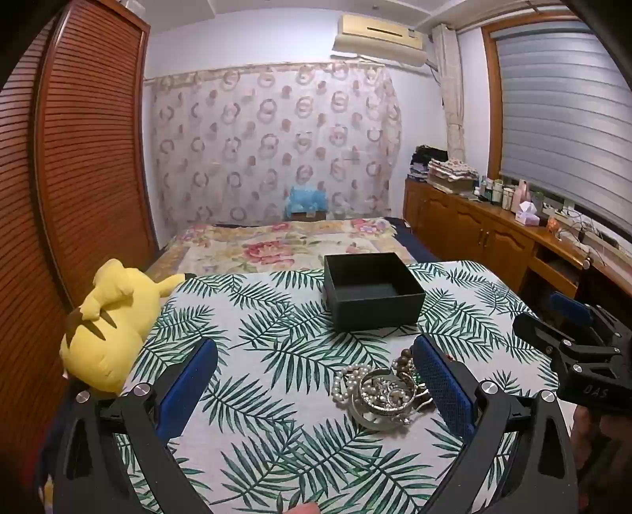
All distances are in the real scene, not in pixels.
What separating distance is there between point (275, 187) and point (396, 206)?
1.202 m

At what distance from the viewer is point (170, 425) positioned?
5.8 centimetres

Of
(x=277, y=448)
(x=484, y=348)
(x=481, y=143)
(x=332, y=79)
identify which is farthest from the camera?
(x=332, y=79)

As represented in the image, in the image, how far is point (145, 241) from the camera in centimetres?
108.9

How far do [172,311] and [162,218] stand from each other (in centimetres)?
214.6

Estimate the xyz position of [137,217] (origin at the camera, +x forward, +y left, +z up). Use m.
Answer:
(1.006, 0.936, 0.271)

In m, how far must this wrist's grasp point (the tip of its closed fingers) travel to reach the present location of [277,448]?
0.154

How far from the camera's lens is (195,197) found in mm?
1975

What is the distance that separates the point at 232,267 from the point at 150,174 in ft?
5.338

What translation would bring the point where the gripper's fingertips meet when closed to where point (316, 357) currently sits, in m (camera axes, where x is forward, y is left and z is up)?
(0.162, -0.001, -0.076)

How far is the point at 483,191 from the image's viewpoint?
5.000 ft

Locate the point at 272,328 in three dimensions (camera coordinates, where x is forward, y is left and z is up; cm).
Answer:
(33.9, 6.2, -8.5)

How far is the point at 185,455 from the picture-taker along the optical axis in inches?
6.45

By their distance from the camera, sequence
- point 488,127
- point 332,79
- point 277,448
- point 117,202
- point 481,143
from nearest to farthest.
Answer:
point 277,448 → point 117,202 → point 488,127 → point 481,143 → point 332,79

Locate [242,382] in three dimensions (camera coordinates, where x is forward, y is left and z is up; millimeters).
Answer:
(256, 86, -133)

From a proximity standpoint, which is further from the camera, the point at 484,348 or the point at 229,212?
the point at 229,212

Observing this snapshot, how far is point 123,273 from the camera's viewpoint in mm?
522

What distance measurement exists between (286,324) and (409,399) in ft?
0.652

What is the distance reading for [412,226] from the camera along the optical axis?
2.206 metres

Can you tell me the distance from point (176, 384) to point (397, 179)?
2474 millimetres

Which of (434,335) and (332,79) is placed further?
(332,79)

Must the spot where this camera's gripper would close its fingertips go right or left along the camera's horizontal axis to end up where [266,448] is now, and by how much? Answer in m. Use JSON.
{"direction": "left", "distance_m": 0.047}

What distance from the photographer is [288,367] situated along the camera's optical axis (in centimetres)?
27.9

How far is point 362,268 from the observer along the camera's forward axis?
0.423 metres

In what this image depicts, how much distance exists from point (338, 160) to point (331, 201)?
1.309 feet

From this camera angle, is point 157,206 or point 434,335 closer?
point 434,335

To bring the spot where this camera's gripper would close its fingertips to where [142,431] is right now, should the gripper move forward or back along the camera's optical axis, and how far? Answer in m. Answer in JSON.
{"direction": "back", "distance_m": 0.087}
